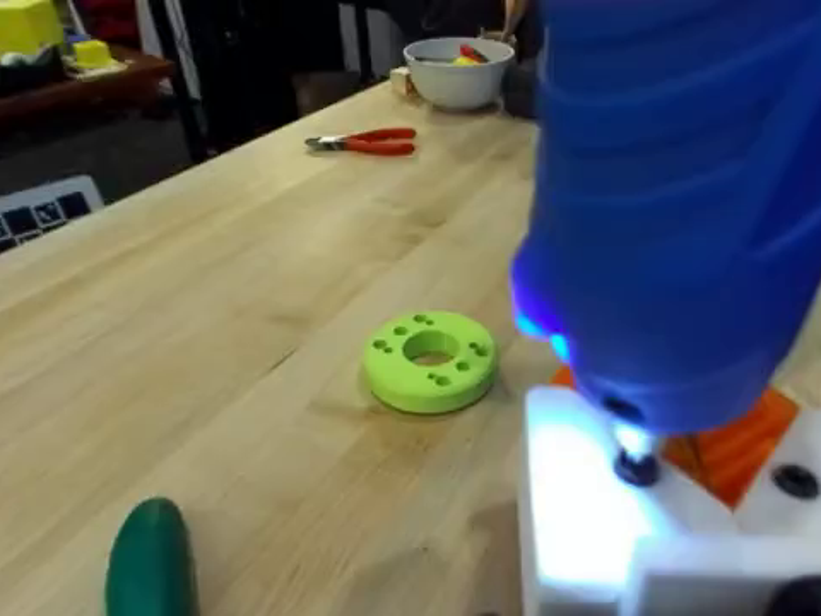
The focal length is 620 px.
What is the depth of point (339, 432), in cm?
38.4
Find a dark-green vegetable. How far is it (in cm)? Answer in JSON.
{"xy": [149, 556], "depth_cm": 28.1}
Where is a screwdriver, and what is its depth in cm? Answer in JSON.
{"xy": [705, 189], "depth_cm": 9.0}
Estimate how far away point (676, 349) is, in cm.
10.8
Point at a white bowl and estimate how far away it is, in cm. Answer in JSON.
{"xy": [459, 69], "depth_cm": 80.0}
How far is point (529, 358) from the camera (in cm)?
44.3
